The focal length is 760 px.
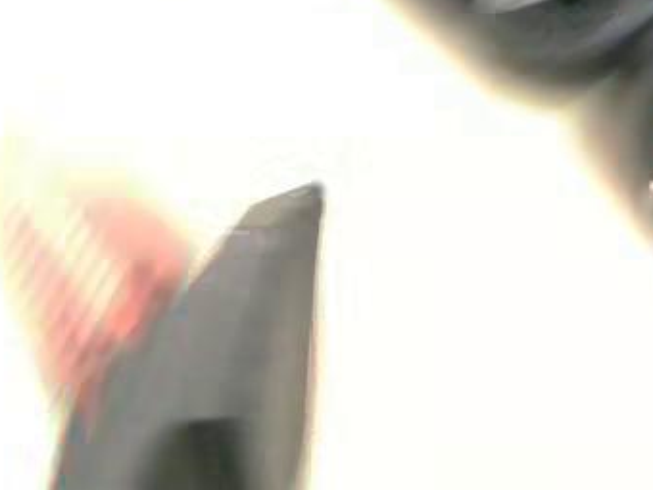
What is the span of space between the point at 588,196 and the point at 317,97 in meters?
0.08

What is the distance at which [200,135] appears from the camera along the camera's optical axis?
20.3cm

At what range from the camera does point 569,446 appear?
16.1cm

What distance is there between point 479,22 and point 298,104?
0.174ft

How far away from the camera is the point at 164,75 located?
0.697 feet

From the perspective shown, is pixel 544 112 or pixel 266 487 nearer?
pixel 266 487

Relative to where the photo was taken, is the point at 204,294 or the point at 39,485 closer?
the point at 204,294

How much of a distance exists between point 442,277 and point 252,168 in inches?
2.22

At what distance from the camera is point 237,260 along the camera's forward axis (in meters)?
0.08

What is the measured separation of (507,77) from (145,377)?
15.5 centimetres

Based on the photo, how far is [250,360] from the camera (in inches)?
2.66

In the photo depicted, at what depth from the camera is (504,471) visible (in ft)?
0.53

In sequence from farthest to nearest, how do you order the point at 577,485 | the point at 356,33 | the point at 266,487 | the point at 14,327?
the point at 356,33
the point at 14,327
the point at 577,485
the point at 266,487

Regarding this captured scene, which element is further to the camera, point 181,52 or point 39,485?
point 181,52

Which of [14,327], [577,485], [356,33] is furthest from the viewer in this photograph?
[356,33]

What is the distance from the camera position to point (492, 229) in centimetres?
18.4

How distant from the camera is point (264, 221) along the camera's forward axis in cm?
8.7

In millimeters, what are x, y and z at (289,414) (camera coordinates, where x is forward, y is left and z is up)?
(77, 3, -16)

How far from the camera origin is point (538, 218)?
0.607ft

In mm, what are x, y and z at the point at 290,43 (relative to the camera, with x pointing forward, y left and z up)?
(215, 10, 57)

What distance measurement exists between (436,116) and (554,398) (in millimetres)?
80

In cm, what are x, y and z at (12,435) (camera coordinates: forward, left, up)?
(17.0, 6.4, -3.9)

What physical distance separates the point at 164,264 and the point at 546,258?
0.09m
